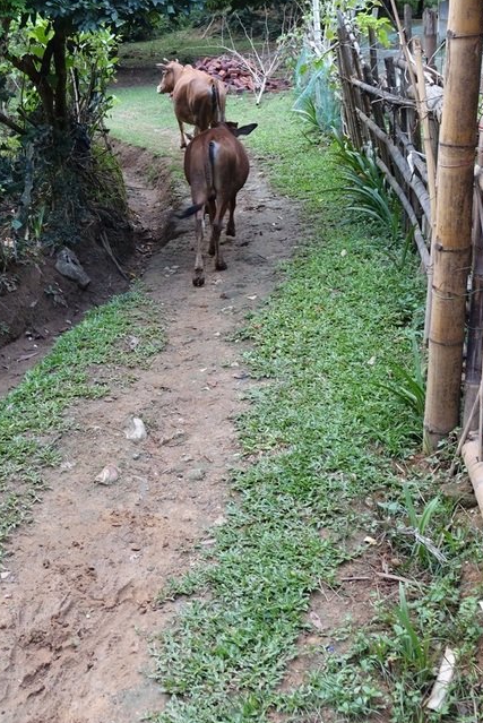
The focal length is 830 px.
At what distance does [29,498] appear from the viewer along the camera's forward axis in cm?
399

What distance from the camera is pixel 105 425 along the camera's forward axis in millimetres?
4620

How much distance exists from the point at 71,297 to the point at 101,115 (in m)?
2.26

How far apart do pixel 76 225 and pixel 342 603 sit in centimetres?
468

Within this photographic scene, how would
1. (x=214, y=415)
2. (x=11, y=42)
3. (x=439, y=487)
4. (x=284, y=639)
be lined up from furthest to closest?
(x=11, y=42) > (x=214, y=415) > (x=439, y=487) > (x=284, y=639)

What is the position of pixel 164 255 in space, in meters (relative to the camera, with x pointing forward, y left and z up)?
(7.71, 0.72, 1.00)

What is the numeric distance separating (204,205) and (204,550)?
3.76 meters

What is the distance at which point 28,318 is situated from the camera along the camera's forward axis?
6.02 metres

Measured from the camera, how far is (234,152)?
266 inches

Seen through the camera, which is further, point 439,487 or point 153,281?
point 153,281

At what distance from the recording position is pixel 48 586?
3.47 meters

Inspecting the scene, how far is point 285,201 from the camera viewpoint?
334 inches

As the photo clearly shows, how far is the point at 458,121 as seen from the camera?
331cm

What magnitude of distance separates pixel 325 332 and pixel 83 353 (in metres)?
1.58

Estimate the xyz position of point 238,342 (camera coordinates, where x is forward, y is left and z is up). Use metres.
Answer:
(5.56, 0.03, 0.13)

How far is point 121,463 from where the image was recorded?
4.30 meters

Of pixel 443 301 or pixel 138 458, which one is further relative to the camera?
pixel 138 458

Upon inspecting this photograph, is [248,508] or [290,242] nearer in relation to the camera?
[248,508]

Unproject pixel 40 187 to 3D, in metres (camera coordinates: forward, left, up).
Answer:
(6.56, 1.63, 1.41)

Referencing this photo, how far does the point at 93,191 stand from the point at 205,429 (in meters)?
3.79

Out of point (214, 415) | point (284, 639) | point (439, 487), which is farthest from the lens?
point (214, 415)

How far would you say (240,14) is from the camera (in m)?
18.3

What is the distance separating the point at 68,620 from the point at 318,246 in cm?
437
